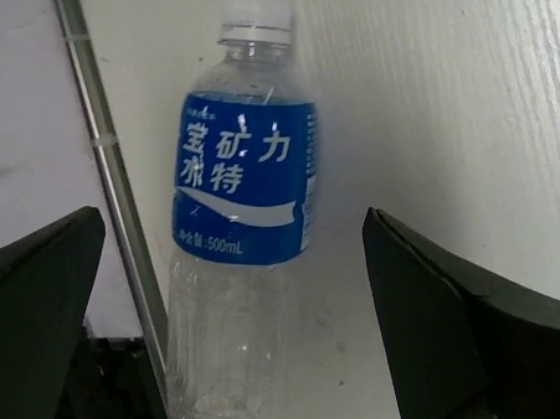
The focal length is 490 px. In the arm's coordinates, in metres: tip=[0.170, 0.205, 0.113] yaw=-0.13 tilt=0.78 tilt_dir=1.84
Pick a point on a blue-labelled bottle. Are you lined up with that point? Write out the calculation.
Blue-labelled bottle: at (246, 154)
Where the gripper would land, going straight down: (287, 182)
Error right in the image ≈ -0.014 m
Error up in the image ≈ 0.012 m
Image right, in the arm's axes = (cos(yaw), sin(yaw)) = (cos(-0.13), sin(-0.13)) = (0.992, -0.130)
Image up, in the arm's axes = (-sin(yaw), cos(yaw)) = (0.130, 0.992)
Move = error right · image right + error up · image up = -0.014 · (0.992, -0.130) + 0.012 · (0.130, 0.992) = (-0.012, 0.014) m
New position = tip + move = (0.170, 0.205) + (-0.012, 0.014) = (0.158, 0.219) m
Distance to move = √((-0.012)² + 0.014²) = 0.018 m
Lined up (within 0.02 m)? 0.018 < 0.02, so yes
